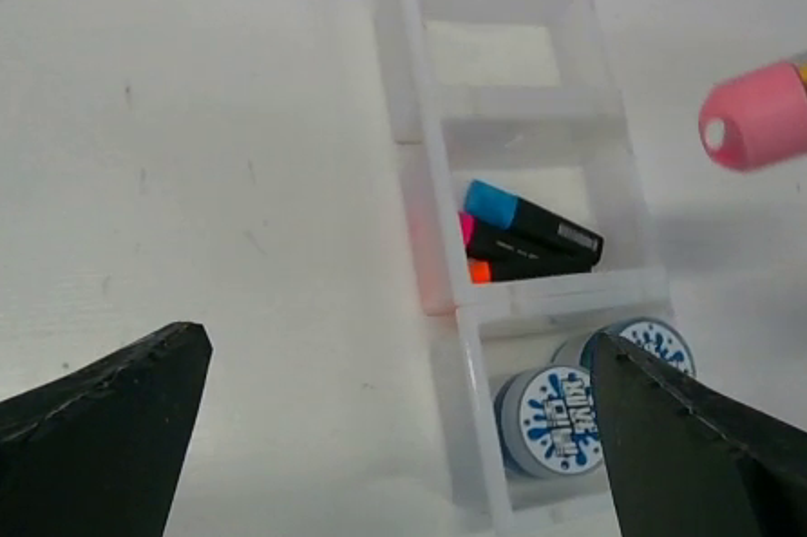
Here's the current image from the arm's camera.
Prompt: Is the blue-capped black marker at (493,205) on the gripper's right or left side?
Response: right

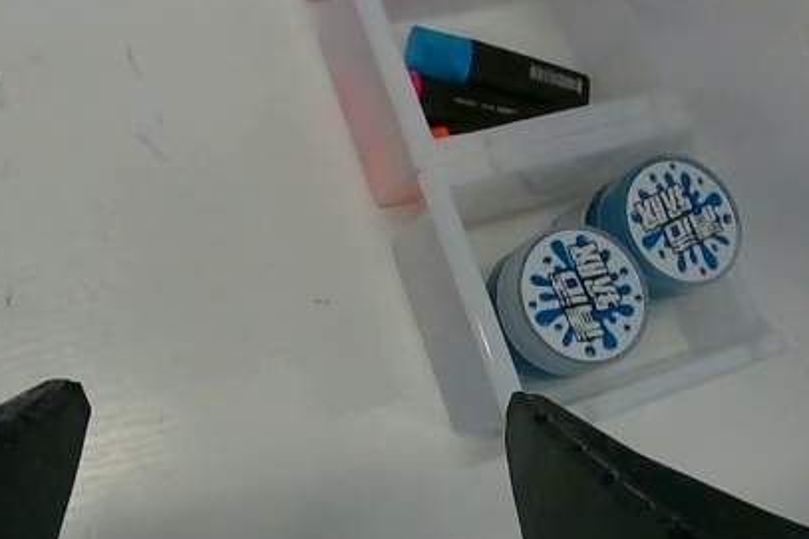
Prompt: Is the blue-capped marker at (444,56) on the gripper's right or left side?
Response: right

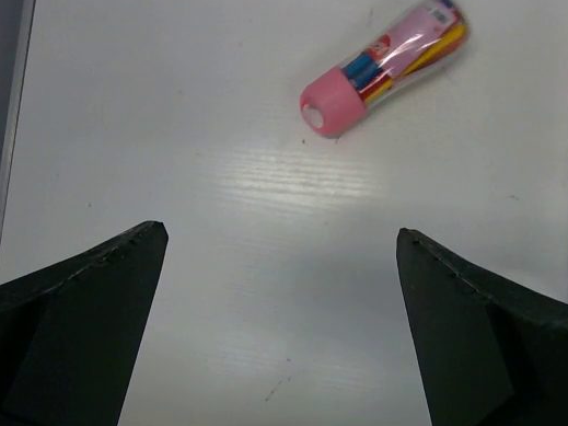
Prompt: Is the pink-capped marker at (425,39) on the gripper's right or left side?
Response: right

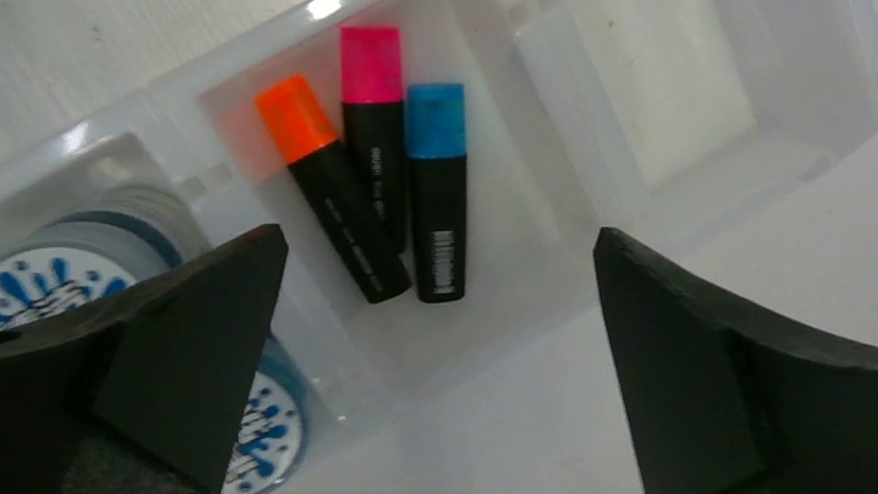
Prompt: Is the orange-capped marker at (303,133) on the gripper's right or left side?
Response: left

